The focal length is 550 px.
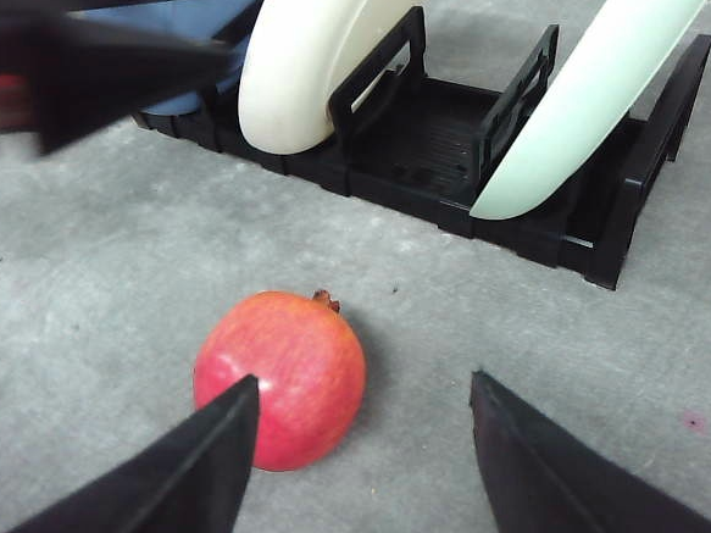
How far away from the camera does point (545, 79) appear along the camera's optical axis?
347mm

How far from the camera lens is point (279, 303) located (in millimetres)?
248

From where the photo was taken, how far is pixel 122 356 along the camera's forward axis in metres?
0.332

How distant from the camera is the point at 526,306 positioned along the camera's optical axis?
0.297 metres

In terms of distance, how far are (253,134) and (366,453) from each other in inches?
7.23

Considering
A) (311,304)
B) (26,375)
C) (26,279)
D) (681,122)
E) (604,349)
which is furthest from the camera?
(26,279)

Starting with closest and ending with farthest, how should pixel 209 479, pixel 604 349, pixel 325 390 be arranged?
pixel 209 479, pixel 325 390, pixel 604 349

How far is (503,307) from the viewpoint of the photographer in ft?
0.984

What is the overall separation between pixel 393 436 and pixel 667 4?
0.209 m

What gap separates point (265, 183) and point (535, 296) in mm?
207

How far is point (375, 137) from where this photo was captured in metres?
0.389

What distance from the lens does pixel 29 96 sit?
0.684 feet

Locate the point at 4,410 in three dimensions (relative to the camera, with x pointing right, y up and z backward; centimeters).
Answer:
(-20.5, -8.4, -32.6)

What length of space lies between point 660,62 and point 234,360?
0.653 feet

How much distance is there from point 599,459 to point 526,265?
0.236 metres

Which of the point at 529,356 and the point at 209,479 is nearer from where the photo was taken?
the point at 209,479

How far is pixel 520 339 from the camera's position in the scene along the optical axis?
286mm

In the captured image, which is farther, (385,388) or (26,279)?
(26,279)

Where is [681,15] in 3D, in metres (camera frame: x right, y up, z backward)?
(0.110, 0.085, -0.184)

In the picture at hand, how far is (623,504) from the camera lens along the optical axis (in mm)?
74

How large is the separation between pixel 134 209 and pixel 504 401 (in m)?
0.366

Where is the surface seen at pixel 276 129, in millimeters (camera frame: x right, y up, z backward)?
(-45, 77, -312)

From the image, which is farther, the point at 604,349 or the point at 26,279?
the point at 26,279
